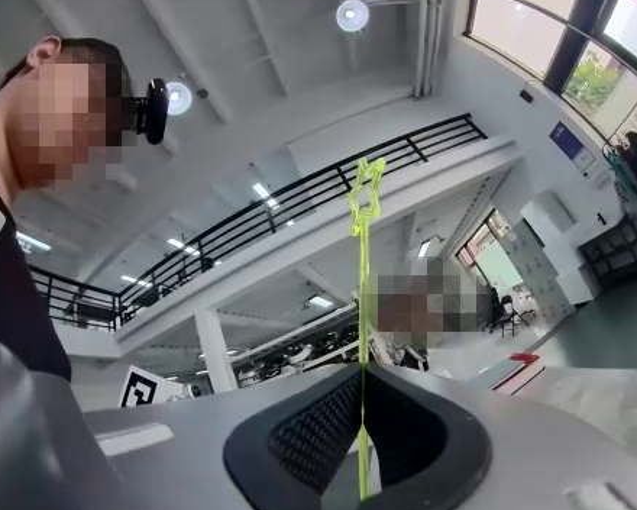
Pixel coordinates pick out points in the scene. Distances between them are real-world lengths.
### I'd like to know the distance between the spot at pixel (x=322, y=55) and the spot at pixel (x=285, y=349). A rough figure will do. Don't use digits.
five hundred thirty-two centimetres

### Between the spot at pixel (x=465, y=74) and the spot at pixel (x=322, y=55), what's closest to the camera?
the spot at pixel (x=465, y=74)

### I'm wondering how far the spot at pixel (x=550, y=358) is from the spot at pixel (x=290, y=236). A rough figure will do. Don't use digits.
three hundred thirty-eight centimetres

